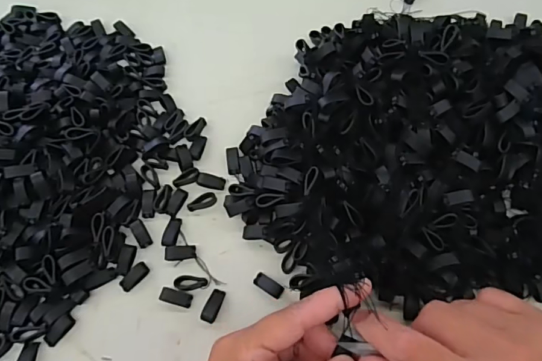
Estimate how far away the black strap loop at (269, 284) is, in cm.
32.6
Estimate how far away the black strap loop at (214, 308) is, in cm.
32.2
